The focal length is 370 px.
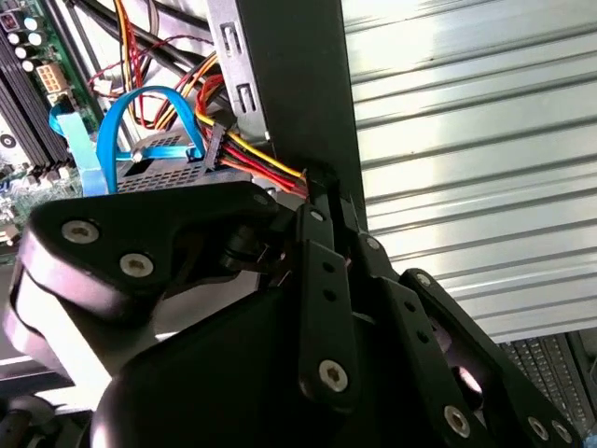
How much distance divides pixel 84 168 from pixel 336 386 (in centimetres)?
10.8

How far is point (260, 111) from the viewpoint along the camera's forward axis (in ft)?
0.497

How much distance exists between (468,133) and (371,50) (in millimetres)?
120

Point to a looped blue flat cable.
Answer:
[108, 132]

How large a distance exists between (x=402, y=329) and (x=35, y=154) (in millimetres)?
337

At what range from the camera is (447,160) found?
0.350 metres

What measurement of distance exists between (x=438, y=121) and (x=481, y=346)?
0.273 meters

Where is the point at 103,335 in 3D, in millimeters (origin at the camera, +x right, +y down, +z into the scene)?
(-37, 22, 70)

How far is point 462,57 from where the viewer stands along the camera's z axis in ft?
0.991

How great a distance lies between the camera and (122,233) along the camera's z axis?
0.251ft

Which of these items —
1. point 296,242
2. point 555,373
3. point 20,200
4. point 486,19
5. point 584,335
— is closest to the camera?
point 296,242

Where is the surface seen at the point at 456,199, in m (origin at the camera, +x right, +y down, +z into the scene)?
(0.162, -0.023, 0.373)

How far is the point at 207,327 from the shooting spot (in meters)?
0.073

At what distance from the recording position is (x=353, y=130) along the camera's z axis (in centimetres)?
15.3

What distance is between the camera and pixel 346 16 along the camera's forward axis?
28.3 centimetres

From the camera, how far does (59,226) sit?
7.1 cm

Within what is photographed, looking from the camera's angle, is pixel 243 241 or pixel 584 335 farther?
pixel 584 335

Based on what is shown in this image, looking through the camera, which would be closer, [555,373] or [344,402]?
[344,402]
